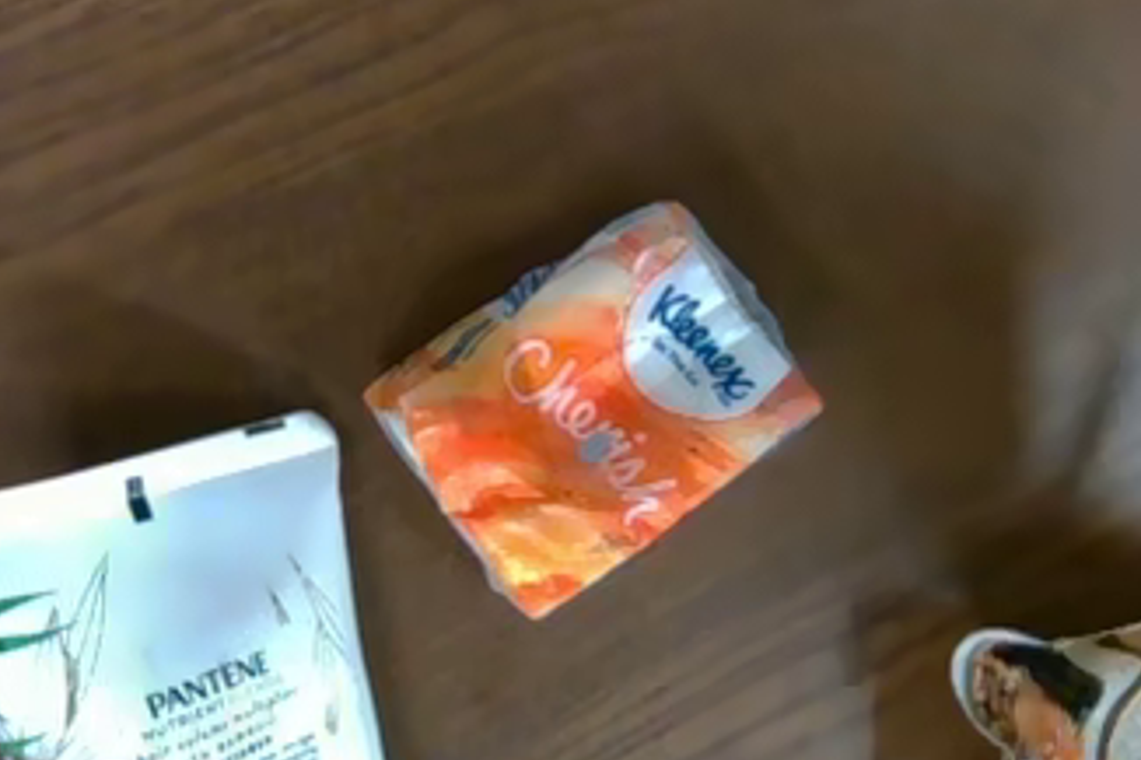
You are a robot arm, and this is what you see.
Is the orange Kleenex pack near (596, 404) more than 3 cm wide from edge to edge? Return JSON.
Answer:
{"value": true}
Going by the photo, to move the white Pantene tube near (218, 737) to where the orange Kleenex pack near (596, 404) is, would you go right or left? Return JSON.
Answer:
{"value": "right"}
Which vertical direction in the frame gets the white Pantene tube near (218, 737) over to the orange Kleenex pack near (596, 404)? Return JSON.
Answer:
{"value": "up"}
